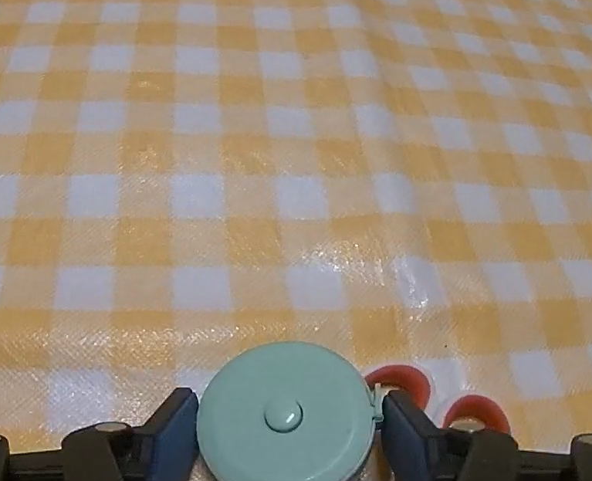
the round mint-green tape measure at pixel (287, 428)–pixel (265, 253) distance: 0.07 meters
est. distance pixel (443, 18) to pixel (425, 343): 0.22 meters
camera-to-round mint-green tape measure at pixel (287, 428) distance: 0.15 meters
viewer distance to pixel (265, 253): 0.20 meters
